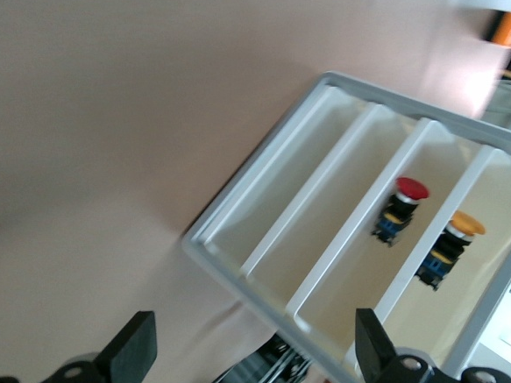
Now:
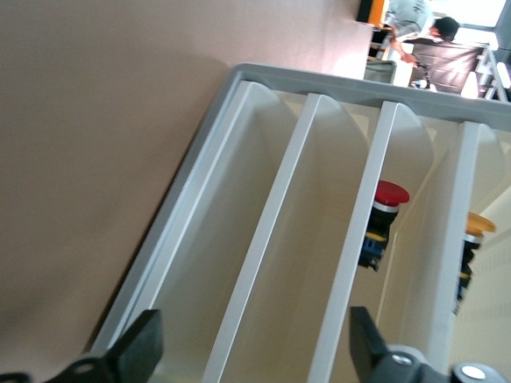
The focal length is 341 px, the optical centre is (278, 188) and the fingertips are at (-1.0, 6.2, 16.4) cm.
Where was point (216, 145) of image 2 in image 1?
[291, 129]
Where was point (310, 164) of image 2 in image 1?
[366, 155]
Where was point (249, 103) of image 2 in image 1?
[328, 102]
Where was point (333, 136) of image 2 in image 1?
[388, 138]
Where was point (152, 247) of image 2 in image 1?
[233, 186]
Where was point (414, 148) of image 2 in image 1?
[446, 159]
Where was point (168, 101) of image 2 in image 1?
[265, 91]
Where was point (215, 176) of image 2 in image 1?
[290, 149]
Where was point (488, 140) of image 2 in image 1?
[502, 164]
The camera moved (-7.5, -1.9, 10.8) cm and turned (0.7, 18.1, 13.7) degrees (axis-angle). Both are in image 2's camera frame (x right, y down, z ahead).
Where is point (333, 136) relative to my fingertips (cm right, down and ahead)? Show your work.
Match in image 1: (388, 138)
Lens distortion: small
Corrected for the turn = (388, 138) rotated by (-0.7, -18.1, -13.7) degrees = (264, 133)
Disparity in x = 264 - 333 = -69 px
Pixels from centre = 264 - 278 = -14 px
Depth = (focal length * move right - pixels from centre * move ahead) / disparity = (341 * (-7.5) - (-14) * 10.8) / (-69) = (-2557.5 - (-151.2)) / (-69) = -2406.3 / (-69) = 34.9 cm
Right of the camera = (x - centre x) * depth / focal length = (333 - 278) * 34.9 / 341 = 5.6 cm
Down from the camera = (y - centre y) * depth / focal length = (136 - 188) * 34.9 / 341 = -5.3 cm
From the fingertips = (right, down, depth) - fingertips = (5.6, -5.3, 34.9) - (-1.0, 6.2, 16.4) = (6.6, -11.5, 18.5) cm
Between the fingers? no
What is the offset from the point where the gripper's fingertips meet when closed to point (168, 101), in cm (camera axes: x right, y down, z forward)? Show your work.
Match in image 1: (265, 91)
Lens distortion: small
Corrected for the turn = (265, 91) rotated by (-0.7, -18.1, -13.7) degrees = (129, 108)
Disparity in x = 129 - 168 = -39 px
Pixels from centre = 129 - 278 = -149 px
Depth = (focal length * move right - pixels from centre * move ahead) / disparity = (341 * (-7.5) - (-149) * 10.8) / (-39) = (-2557.5 - (-1609.2)) / (-39) = -948.3 / (-39) = 24.3 cm
Right of the camera = (x - centre x) * depth / focal length = (168 - 278) * 24.3 / 341 = -7.8 cm
Down from the camera = (y - centre y) * depth / focal length = (101 - 188) * 24.3 / 341 = -6.2 cm
From the fingertips = (right, down, depth) - fingertips = (-7.8, -6.2, 24.3) - (-1.0, 6.2, 16.4) = (-6.8, -12.4, 7.9) cm
Between the fingers? no
